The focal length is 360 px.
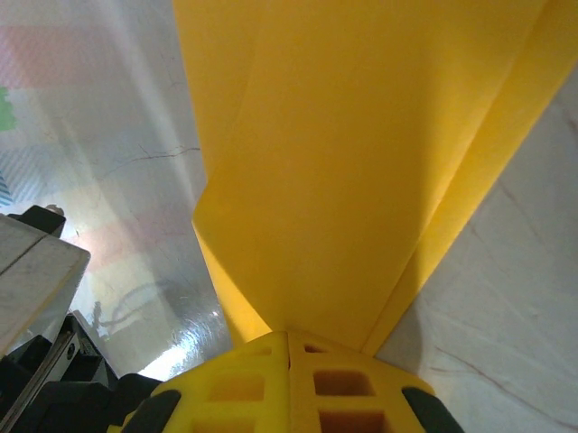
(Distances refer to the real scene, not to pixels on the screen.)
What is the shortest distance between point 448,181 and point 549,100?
0.015 metres

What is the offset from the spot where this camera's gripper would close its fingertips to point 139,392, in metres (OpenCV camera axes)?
(-0.049, 0.022, 0.023)

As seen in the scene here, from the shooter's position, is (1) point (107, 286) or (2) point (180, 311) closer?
(2) point (180, 311)

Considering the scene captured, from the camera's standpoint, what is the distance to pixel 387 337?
69mm

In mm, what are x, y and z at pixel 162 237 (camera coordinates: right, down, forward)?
(-48, 8, 137)

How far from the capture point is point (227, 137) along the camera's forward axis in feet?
0.273

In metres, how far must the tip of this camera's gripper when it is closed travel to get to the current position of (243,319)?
0.021

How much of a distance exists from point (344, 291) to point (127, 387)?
0.284 ft

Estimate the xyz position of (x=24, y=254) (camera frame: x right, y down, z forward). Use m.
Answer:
(-0.051, 0.007, 0.069)

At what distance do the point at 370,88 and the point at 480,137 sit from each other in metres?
0.018

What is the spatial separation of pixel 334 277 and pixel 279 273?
0.69 inches

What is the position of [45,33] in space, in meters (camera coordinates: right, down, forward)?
(-0.106, -0.081, 0.155)

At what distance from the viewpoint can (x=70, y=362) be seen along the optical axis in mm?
139

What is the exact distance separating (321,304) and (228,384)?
25 mm

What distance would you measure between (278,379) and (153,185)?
0.284ft

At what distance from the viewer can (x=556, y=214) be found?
4.2 centimetres

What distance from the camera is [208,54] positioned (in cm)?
7.9

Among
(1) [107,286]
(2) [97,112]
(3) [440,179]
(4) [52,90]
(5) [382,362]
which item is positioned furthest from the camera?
(1) [107,286]

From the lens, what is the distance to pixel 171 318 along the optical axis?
0.541ft

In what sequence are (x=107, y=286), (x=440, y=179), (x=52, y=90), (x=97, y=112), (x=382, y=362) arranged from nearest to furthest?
(x=440, y=179)
(x=382, y=362)
(x=97, y=112)
(x=52, y=90)
(x=107, y=286)

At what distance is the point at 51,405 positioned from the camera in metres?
0.104

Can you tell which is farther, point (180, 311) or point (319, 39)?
point (180, 311)

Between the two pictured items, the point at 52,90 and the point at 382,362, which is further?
the point at 52,90

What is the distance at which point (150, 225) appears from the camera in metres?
0.142

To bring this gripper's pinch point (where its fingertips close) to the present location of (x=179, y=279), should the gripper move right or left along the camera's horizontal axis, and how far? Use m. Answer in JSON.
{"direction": "left", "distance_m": 0.043}

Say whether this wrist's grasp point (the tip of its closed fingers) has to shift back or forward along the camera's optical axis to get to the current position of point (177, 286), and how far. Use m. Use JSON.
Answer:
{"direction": "forward", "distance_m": 0.051}

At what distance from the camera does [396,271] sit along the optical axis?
0.062 metres
